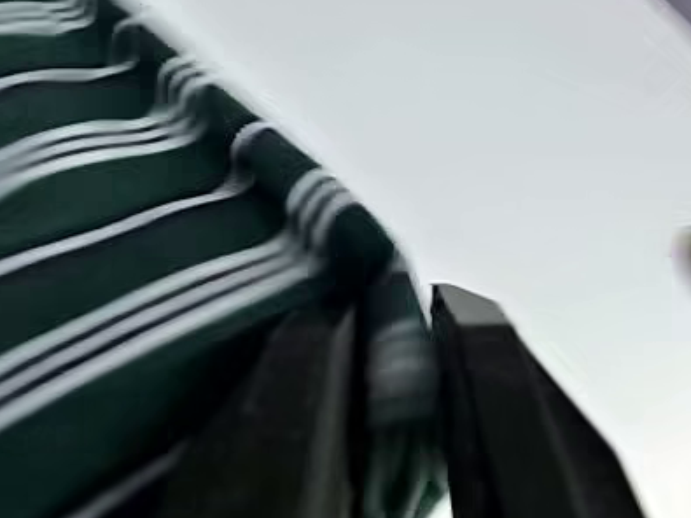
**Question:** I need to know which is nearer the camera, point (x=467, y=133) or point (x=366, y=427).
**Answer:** point (x=366, y=427)

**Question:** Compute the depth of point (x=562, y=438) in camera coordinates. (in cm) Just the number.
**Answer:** 6.2

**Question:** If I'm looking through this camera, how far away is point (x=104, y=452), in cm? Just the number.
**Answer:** 11.0

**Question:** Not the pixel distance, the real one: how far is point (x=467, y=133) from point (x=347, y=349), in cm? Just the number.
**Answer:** 15.0

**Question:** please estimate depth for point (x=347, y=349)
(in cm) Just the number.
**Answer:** 8.2

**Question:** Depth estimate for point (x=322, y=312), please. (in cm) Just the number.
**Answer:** 8.7

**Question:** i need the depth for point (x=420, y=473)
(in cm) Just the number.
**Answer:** 8.2

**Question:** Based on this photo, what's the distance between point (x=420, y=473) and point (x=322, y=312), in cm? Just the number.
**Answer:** 2.9

